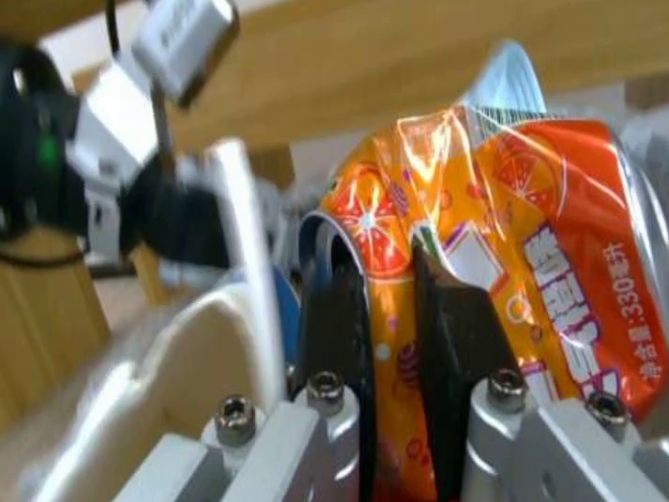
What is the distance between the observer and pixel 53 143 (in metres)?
0.184

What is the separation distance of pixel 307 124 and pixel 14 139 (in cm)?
26.0

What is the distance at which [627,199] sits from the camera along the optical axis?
129 millimetres

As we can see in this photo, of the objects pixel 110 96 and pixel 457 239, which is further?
pixel 110 96

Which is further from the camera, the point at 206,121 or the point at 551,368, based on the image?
the point at 206,121

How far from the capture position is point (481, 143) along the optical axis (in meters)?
0.148

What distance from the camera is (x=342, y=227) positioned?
0.458ft

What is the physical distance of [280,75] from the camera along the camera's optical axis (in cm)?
41.3

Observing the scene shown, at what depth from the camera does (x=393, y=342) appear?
0.130 m

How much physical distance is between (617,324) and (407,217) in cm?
6.5

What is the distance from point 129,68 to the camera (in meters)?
0.193

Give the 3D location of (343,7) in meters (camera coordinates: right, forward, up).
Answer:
(0.008, 0.372, 0.146)

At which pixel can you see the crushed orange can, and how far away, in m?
[543,250], 0.138 m

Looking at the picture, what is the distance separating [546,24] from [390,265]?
25.6cm

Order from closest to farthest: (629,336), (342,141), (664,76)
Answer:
1. (629,336)
2. (664,76)
3. (342,141)

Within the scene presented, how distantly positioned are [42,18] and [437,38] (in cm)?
88.7

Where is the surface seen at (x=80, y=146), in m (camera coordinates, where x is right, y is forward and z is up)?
(-0.101, 0.185, 0.031)

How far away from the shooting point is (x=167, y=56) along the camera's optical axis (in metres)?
0.190
